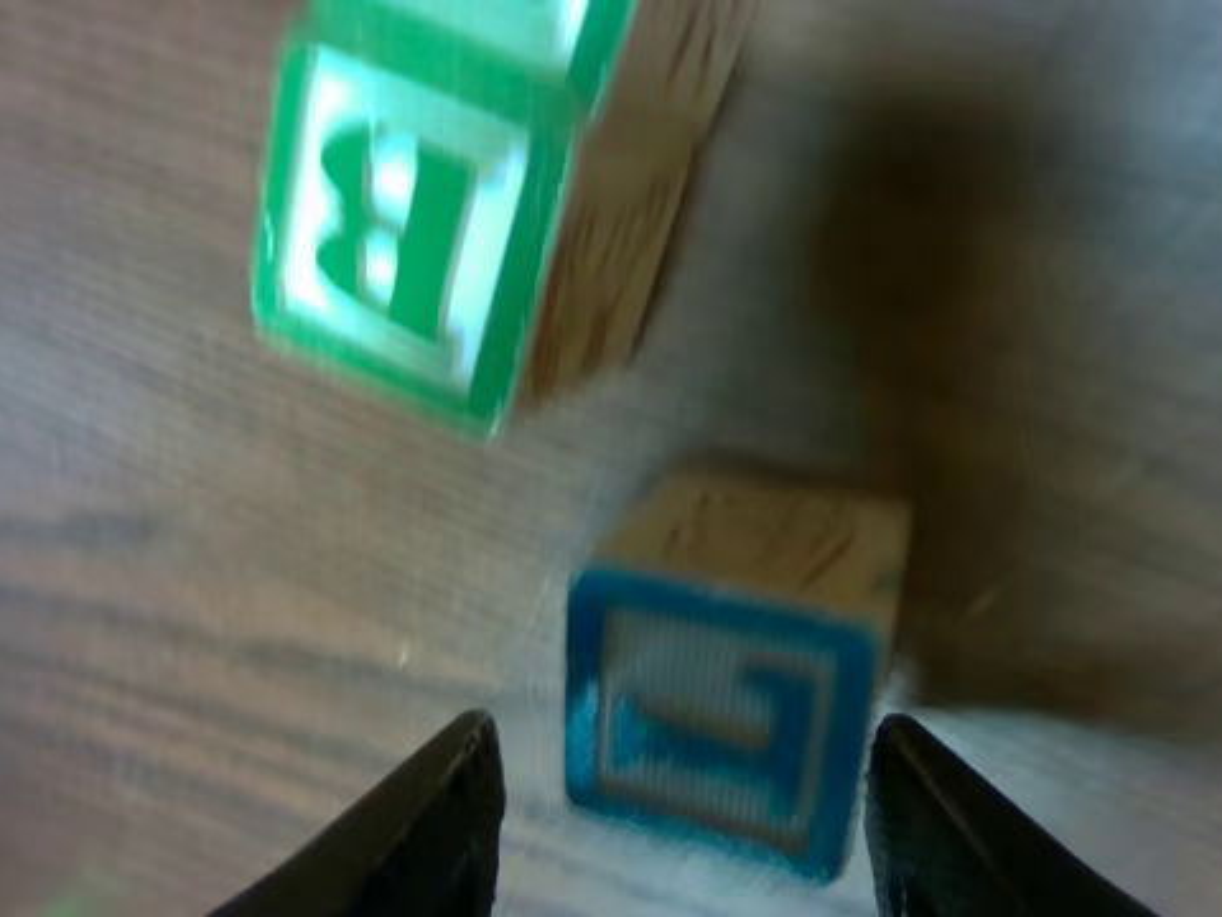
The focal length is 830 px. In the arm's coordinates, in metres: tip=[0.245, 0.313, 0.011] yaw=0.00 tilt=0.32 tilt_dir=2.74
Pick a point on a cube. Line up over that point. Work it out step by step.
Cube: pixel (734, 594)
Where the gripper would land: (678, 758)
Gap right in the image ≈ 0.008 m
Gap up in the image ≈ 0.028 m
Image right, in the arm's axes = (cos(yaw), sin(yaw)) = (cos(0.00), sin(0.00)) = (1.000, 0.000)
Image up, in the arm's axes = (-sin(yaw), cos(yaw)) = (0.000, 1.000)
Move = gap right × image right + gap up × image up = 0.008 × (1.000, 0.000) + 0.028 × (0.000, 1.000) = (0.008, 0.028) m
New position = tip + move = (0.245, 0.313) + (0.008, 0.028) = (0.253, 0.341) m
Length of the move = √(0.008² + 0.028²) = 0.029 m
Lined up before moving (within 0.02 m)? 0.029 ≥ 0.02, so no
